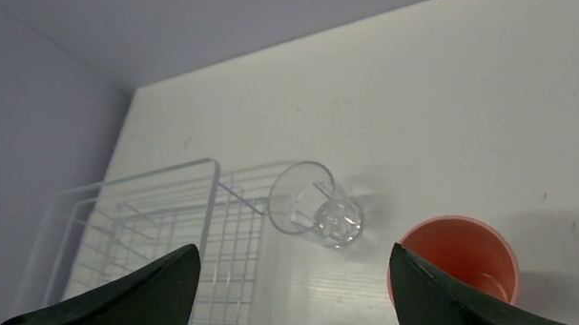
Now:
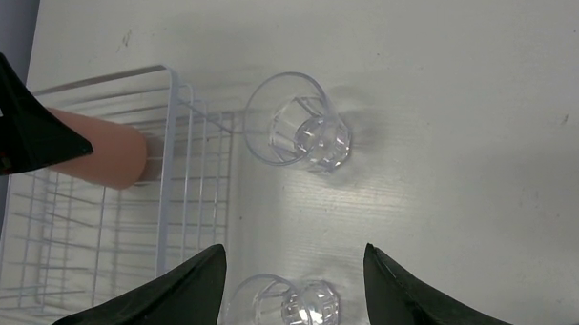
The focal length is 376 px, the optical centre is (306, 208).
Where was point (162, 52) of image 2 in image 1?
[212, 152]
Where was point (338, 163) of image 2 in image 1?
[350, 238]
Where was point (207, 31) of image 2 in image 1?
[248, 135]
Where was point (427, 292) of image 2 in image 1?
on the gripper
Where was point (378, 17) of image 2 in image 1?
[384, 121]
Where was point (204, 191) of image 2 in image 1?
[235, 264]
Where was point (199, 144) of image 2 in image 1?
[234, 224]
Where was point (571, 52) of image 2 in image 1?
[544, 143]
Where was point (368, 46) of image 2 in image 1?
[376, 143]
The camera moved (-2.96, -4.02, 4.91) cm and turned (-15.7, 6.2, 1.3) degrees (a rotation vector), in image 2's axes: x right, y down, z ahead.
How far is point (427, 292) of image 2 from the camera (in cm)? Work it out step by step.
In image 1: it moves with the camera, so can't triangulate
Depth by eye ≈ 9.6 cm
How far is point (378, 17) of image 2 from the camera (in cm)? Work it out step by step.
In image 1: (384, 121)
Lens distortion: small
Without the rotation = (384, 121) rotated by (15.7, -6.2, -1.3) degrees = (345, 3)
Disparity in x = 345 - 378 = -33 px
Pixels from centre = 345 - 306 = 39 px
Depth = (focal length × move right - pixels from centre × move ahead) / disparity = (376 × (-2.96) - 39 × 4.91) / (-33) = (-1112.96 - 191.49) / (-33) = -1304.45 / (-33) = 39.5 cm
